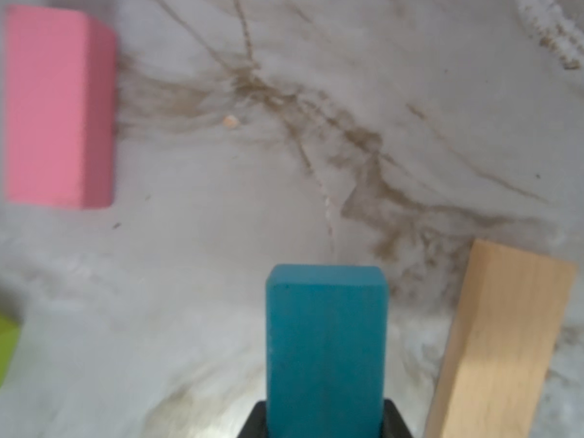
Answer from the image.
how far between the short teal block at 325,370 and the plain wood block at 499,375
(Unit: centimeters) Round it.
Approx. 7 cm.
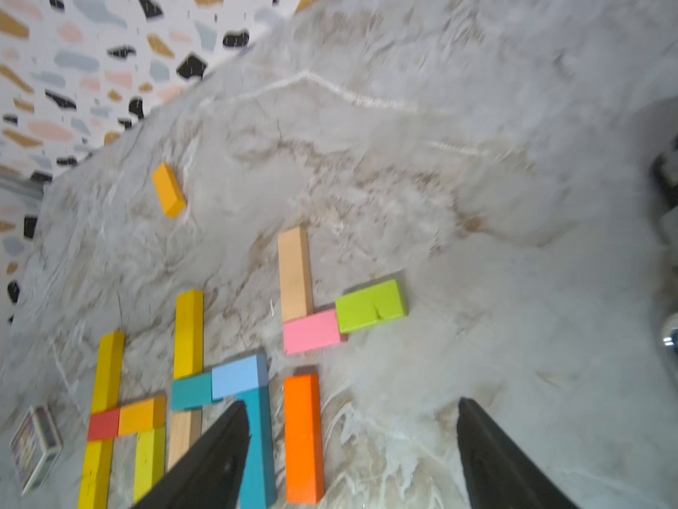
how far between pixel 265,454 and the small card box at 37,446
(Unit: centimeters) Round it.
Approx. 37 cm.
